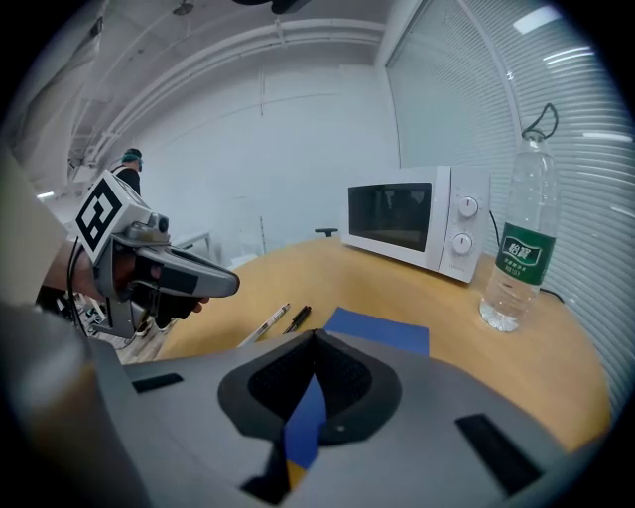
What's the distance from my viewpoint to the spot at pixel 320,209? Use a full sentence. Relative to the camera, the spot at pixel 320,209 sits at a depth of 1625 mm.
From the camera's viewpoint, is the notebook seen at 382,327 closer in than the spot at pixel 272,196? yes
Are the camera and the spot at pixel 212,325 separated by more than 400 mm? no
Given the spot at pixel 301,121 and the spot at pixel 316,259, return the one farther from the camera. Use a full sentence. Of the spot at pixel 301,121 and the spot at pixel 316,259, the camera is farther from the spot at pixel 301,121.
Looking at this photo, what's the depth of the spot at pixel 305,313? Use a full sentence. In camera coordinates, the spot at pixel 305,313 has a depth of 241 mm.
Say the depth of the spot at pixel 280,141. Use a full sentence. Measured from the camera, the spot at pixel 280,141 is 1364 mm away.
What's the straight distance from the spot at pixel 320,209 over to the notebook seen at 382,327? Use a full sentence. The Euclidean distance from the spot at pixel 320,209 to the notebook seen at 382,327 measures 1558 mm.
